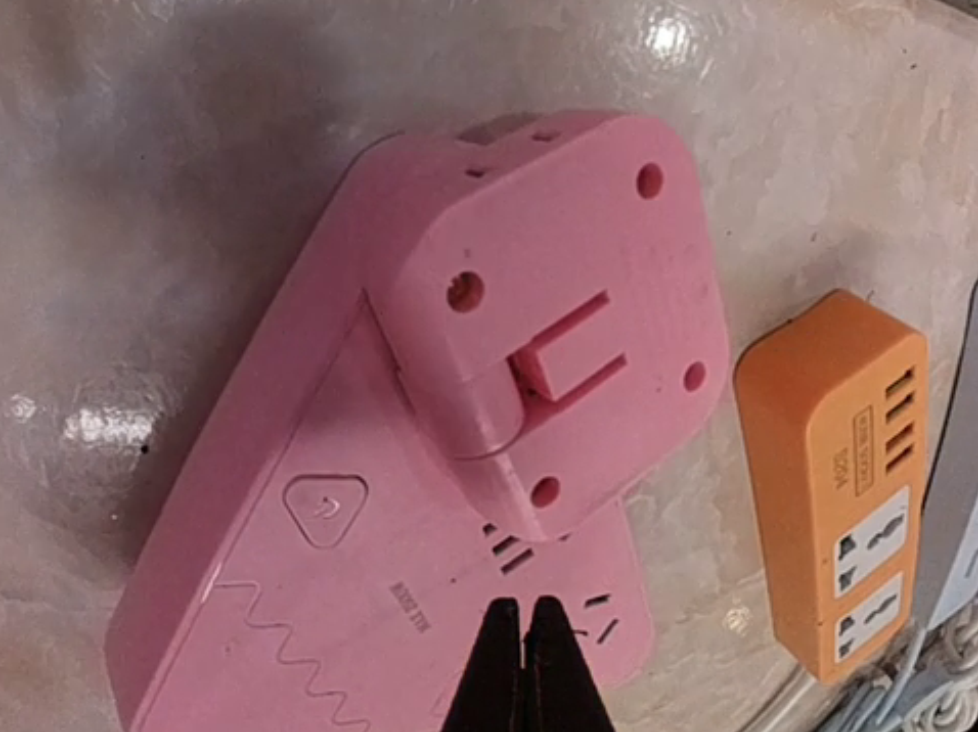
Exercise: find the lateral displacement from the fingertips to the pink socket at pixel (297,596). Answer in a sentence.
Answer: The arm's lateral step to align the jaws with the pink socket at pixel (297,596) is 3.9 cm left.
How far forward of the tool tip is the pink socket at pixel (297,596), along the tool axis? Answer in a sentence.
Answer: The pink socket at pixel (297,596) lies ahead of the gripper tips, along the gripper axis, by 1.5 cm.
